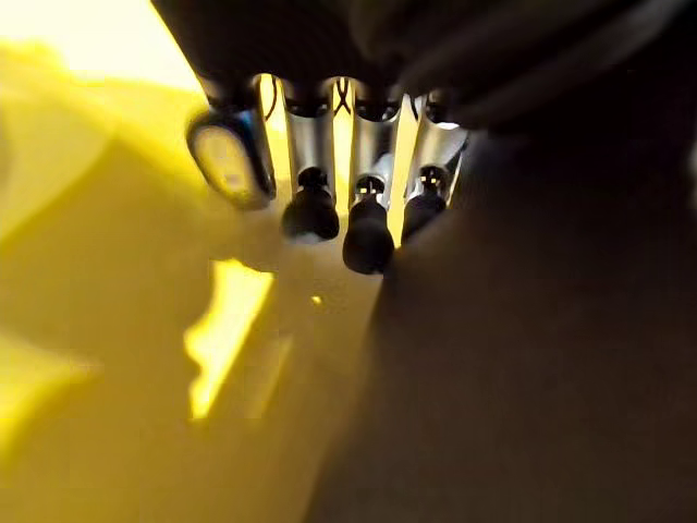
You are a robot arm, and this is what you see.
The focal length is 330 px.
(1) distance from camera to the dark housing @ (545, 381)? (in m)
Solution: 0.058 m
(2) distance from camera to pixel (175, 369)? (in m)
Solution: 0.145 m
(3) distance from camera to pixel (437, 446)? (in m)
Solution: 0.084 m
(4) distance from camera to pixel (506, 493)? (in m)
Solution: 0.071 m
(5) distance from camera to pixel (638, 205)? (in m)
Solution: 0.054 m
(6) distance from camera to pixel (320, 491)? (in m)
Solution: 0.090 m
